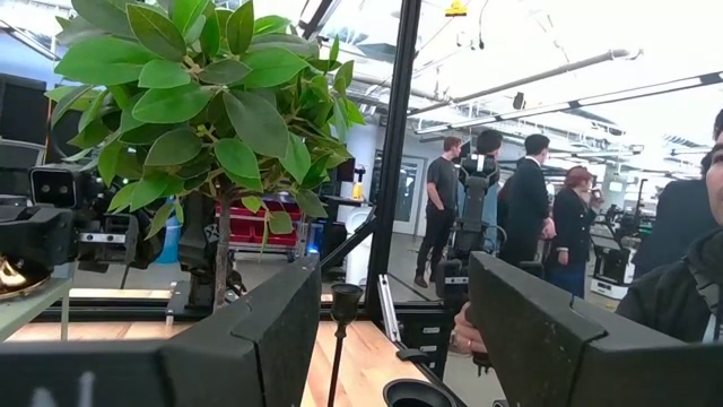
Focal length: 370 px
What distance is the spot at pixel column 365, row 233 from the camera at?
81 centimetres
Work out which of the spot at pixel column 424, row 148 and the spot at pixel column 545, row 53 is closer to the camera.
The spot at pixel column 545, row 53
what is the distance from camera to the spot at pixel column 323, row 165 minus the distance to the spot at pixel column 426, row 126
-438 centimetres
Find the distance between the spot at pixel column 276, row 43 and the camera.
23 centimetres
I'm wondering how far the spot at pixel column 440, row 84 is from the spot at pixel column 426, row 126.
53 centimetres
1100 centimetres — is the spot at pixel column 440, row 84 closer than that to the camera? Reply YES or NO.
YES
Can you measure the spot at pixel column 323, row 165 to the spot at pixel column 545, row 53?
409 centimetres
